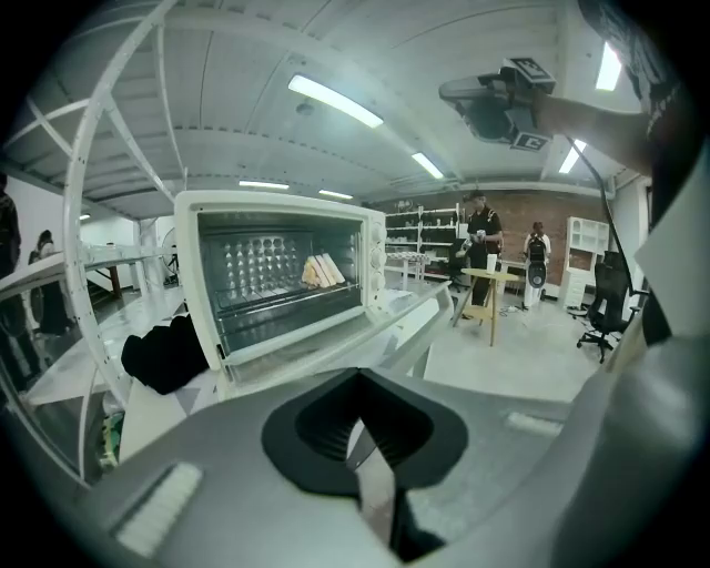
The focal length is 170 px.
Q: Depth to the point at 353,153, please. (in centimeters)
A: approximately 295.9 cm
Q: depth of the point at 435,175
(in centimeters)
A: approximately 300.8 cm
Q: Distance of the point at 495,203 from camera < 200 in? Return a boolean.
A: true
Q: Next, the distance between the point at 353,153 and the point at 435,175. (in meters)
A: approximately 1.808 m
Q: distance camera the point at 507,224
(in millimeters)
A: approximately 3069 mm
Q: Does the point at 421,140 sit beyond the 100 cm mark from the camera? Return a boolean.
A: true
